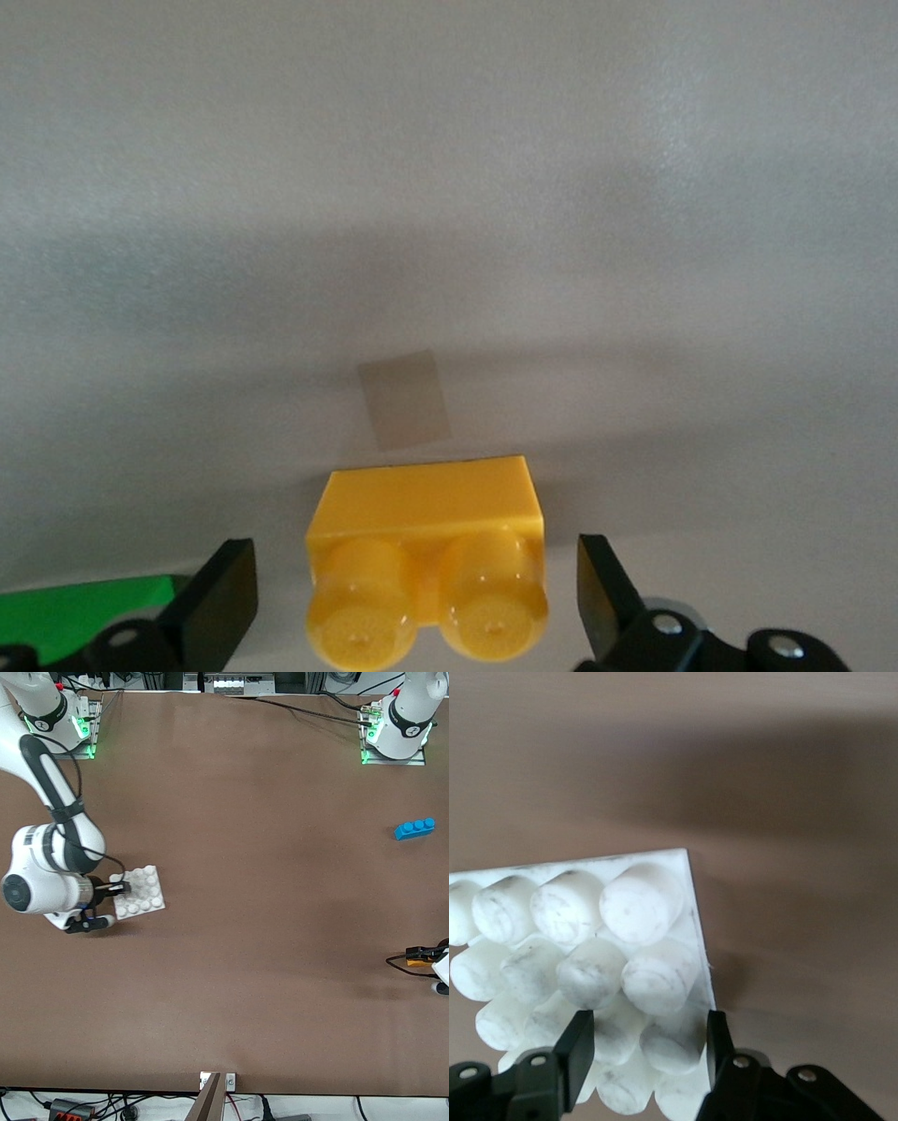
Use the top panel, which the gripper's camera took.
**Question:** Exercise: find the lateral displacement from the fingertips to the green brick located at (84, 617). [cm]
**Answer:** 10.8 left

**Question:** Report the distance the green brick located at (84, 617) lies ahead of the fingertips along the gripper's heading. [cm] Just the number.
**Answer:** 0.7

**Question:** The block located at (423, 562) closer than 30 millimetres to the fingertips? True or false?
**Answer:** True

